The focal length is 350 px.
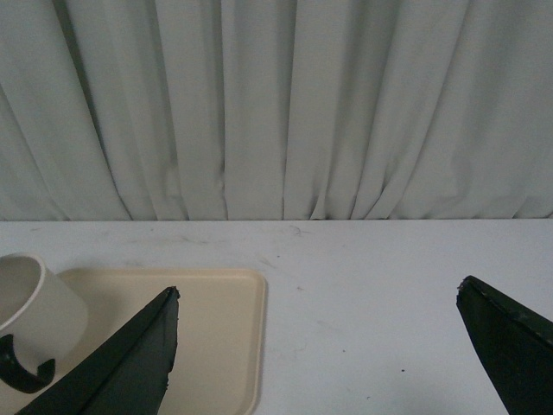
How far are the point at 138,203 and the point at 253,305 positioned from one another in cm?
29.7

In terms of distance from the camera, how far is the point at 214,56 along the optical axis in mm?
450

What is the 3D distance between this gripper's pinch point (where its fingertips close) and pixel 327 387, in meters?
0.297

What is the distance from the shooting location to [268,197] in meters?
0.593

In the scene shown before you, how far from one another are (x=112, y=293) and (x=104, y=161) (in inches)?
8.48

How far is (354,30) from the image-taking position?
0.444 meters

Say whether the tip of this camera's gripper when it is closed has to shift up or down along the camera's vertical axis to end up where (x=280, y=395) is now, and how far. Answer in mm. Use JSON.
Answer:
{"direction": "down", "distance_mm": 161}

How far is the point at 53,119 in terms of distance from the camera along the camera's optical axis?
1.620 feet

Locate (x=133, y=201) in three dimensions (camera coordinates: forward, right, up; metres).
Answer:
(0.601, -0.251, 0.017)

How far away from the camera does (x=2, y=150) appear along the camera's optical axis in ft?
1.742

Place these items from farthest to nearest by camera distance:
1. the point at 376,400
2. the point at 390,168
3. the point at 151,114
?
the point at 390,168 → the point at 151,114 → the point at 376,400

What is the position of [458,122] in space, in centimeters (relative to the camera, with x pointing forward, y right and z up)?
(50.5, 26.8, 13.2)

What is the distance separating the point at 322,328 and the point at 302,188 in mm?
241

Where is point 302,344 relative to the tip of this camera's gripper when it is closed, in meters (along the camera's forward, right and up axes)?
(0.294, 0.022, -0.130)

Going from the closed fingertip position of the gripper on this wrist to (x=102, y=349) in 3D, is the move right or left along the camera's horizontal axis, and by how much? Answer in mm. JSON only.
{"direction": "left", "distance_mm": 45}

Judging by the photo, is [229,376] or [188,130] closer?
[229,376]

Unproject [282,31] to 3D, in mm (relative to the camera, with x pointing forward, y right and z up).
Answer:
(441, 7, 232)

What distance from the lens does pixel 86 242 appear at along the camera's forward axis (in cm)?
57.5

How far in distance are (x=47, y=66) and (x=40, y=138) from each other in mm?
117

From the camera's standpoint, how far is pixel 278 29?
0.439 meters

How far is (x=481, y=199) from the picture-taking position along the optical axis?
1.945 feet

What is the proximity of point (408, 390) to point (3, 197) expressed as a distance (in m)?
0.693

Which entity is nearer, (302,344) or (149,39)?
(302,344)

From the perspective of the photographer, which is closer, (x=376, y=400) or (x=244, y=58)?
(x=376, y=400)

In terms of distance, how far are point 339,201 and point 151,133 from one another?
0.323 metres

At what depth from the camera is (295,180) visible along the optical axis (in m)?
0.564

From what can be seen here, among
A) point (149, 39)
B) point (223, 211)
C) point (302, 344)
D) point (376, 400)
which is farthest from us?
point (223, 211)
